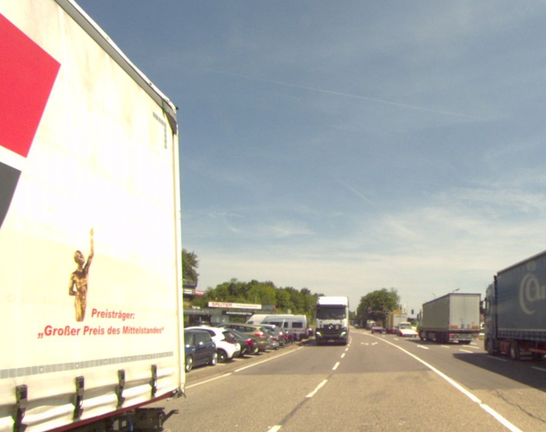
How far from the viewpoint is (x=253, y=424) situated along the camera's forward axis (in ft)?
24.5

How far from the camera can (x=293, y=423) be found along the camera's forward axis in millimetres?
7325

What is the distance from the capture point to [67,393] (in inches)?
128

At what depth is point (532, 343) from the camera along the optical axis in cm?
1492

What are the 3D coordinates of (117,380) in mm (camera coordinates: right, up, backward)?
(-1284, -1376, -3868)

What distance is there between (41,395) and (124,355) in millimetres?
941

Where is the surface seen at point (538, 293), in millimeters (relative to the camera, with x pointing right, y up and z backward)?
(9154, -2412, -13636)

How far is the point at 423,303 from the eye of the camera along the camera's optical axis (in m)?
44.8

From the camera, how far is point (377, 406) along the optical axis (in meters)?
8.26

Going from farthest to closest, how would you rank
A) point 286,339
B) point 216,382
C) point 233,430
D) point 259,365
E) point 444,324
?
point 444,324, point 286,339, point 259,365, point 216,382, point 233,430

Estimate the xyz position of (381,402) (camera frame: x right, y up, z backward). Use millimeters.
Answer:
(2144, -3742, -8280)

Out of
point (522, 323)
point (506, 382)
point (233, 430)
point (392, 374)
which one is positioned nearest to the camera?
point (233, 430)

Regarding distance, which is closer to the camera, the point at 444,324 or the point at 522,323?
the point at 522,323

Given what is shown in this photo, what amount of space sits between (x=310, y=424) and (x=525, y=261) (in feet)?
40.1

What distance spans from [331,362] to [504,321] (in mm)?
8100

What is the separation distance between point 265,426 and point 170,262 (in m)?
3.84

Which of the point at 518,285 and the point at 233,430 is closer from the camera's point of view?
the point at 233,430

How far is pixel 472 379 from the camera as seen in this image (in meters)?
10.4

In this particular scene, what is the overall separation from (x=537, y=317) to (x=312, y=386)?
8.43 m

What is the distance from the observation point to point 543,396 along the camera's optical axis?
7.45 metres

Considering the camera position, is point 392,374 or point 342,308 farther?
point 342,308

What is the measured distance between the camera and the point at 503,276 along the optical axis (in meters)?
18.0

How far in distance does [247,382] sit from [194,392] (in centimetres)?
216
